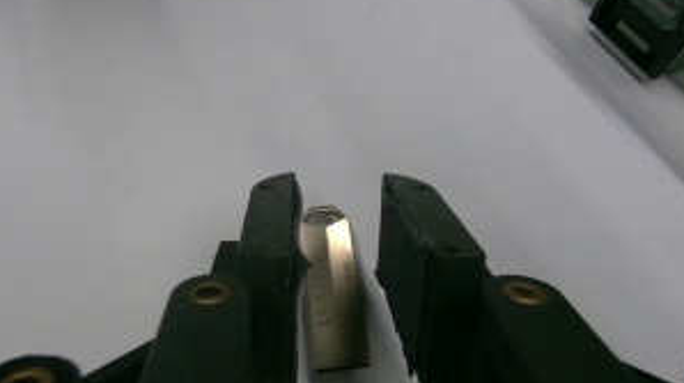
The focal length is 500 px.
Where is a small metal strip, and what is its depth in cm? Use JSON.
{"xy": [333, 285], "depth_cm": 11.4}
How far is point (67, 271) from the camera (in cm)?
12.3
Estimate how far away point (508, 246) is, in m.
0.121
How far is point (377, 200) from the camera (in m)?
0.128
